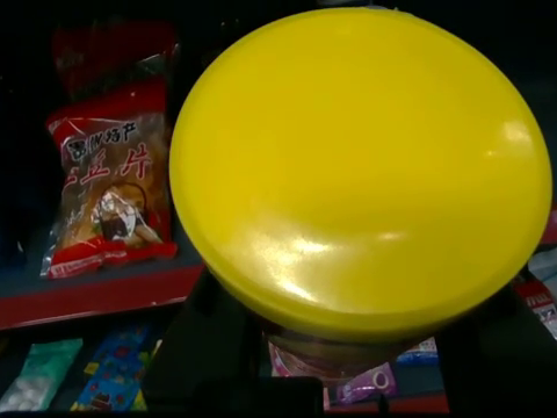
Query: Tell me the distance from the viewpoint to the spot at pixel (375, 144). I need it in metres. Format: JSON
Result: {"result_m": 0.067}
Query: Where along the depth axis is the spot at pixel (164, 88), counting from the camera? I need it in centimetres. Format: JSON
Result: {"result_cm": 56.8}
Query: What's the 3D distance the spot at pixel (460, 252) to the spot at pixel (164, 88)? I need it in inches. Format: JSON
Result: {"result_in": 22.6}
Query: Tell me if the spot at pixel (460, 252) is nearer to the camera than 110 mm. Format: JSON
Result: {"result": true}
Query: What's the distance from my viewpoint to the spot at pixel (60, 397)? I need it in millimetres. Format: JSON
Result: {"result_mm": 898}
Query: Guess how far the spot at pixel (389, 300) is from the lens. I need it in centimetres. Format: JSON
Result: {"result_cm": 5.7}
